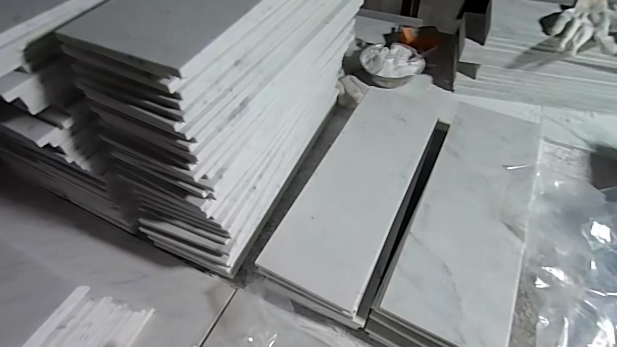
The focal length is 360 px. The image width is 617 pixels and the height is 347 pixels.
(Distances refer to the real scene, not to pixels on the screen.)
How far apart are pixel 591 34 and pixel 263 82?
682 millimetres

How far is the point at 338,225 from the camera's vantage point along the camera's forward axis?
1.828ft

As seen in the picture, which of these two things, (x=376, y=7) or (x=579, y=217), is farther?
(x=376, y=7)

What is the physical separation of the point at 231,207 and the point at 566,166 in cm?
67.5

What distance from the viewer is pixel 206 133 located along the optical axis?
393mm

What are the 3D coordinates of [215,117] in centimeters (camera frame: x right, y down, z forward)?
(-10.4, -6.3, 40.0)

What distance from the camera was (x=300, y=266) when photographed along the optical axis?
0.518 metres

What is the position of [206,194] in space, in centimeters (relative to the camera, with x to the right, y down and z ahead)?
(-12.3, 2.5, 42.8)

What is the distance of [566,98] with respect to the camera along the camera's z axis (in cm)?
78.8

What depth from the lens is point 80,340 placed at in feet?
1.431

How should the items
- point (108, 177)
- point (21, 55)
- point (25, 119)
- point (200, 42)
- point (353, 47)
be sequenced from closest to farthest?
point (200, 42) < point (21, 55) < point (25, 119) < point (108, 177) < point (353, 47)

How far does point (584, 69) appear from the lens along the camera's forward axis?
743mm

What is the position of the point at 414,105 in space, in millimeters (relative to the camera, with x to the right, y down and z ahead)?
(217, -139, 729)

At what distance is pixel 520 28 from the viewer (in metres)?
0.742

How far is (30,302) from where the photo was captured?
15.88 inches

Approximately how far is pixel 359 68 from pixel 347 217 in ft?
1.571

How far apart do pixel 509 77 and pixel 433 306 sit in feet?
1.938

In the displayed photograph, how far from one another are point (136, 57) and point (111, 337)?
14.53 inches

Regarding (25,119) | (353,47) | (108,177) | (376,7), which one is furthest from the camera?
(376,7)

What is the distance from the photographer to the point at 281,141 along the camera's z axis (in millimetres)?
569

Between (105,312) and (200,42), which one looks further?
(105,312)

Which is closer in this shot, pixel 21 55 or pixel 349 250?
pixel 21 55

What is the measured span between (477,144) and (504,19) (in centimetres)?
30.9
